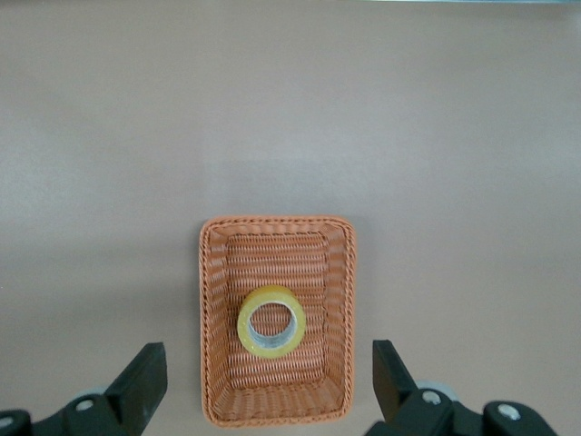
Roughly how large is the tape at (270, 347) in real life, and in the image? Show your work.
Real size: about 11.9 cm
Edges: (271, 285), (271, 358)
Size in pixels = 358 - 285 = 73 px
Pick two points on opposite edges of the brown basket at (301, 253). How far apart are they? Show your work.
Real size: about 24.3 cm
Edges: (201, 321), (353, 321)
Size in pixels = 353 - 201 = 152 px
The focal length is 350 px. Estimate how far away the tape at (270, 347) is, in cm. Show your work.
Depth = focal length * real size / size in pixels = 350 * 11.9 / 73 = 57.1 cm
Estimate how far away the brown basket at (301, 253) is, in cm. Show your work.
Depth = focal length * real size / size in pixels = 350 * 24.3 / 152 = 56.0 cm
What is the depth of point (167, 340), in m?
0.60
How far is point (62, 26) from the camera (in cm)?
55.4
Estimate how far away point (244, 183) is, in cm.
59.5
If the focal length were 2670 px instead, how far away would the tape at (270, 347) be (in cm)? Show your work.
Depth = focal length * real size / size in pixels = 2670 * 11.9 / 73 = 435.2 cm
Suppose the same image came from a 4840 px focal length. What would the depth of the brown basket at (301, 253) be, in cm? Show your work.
Depth = focal length * real size / size in pixels = 4840 * 24.3 / 152 = 773.8 cm
